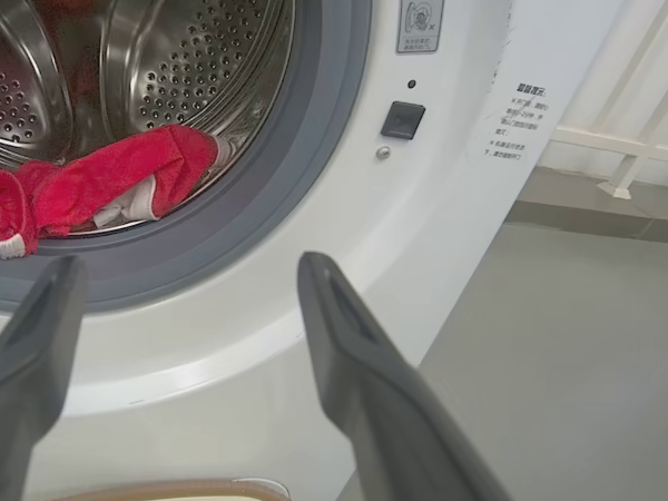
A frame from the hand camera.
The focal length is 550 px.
What's the distance from my viewpoint to the clothes @ (57, 189)? In mm, please.
351 millimetres
Need depth of the surface at (615, 141) from the camera. In mm, please.
1377 millimetres
Please tell me the depth of the surface at (647, 274) as seen from the camera. In mm, please.
1358 millimetres
Distance of the surface at (131, 353) from the lens? In mm, please.
380 millimetres
How far does the camera sit from the surface at (657, 313)? In mm, please.
1243 millimetres
